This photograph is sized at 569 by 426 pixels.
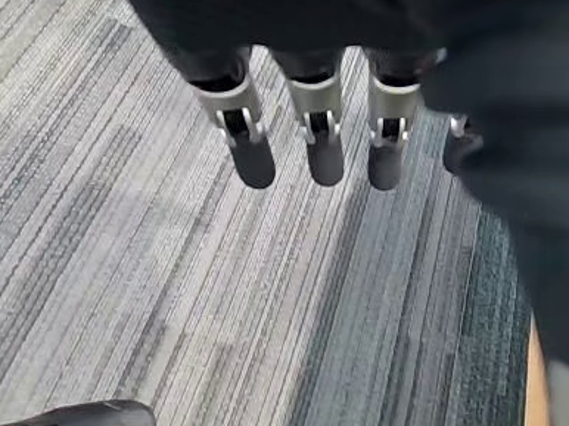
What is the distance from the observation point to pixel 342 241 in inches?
22.72

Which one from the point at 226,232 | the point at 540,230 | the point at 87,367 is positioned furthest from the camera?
the point at 226,232

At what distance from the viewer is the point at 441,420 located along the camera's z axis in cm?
52.1

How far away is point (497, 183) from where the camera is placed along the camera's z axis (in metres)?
0.059

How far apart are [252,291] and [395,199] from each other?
23.5 cm

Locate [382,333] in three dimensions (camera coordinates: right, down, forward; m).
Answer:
(0.124, 0.153, 0.545)

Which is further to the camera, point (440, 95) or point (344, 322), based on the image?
point (344, 322)

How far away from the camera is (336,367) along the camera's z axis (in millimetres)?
523

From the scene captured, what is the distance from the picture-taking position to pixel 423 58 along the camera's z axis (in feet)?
0.383

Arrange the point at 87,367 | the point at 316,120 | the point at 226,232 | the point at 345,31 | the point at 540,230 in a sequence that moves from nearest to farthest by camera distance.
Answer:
1. the point at 540,230
2. the point at 345,31
3. the point at 316,120
4. the point at 87,367
5. the point at 226,232

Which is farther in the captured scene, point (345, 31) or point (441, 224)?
point (441, 224)

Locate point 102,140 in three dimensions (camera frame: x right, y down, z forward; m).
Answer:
(-0.212, -0.085, 0.575)

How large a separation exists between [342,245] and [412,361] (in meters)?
0.172

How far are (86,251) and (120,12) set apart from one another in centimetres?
32.8

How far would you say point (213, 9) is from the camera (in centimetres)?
7.8

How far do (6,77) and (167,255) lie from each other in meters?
0.284

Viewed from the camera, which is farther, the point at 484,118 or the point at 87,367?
the point at 87,367

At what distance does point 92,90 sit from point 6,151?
11.7cm

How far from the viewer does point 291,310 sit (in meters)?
0.537

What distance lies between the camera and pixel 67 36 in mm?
616

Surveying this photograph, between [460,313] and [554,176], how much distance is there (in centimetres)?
57.4

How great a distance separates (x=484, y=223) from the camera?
62.8cm

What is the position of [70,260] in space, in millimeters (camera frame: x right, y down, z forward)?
(-226, 52, 522)
